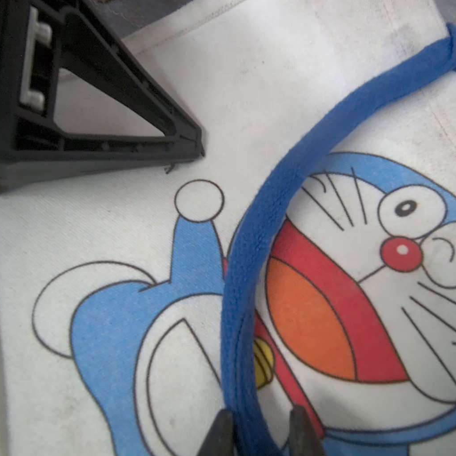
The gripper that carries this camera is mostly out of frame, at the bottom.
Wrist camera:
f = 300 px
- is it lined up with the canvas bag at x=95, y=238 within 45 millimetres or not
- Nope.
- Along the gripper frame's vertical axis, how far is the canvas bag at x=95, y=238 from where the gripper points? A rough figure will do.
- Up: 37 millimetres.
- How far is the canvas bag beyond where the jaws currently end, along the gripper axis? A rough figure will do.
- About 57 millimetres.
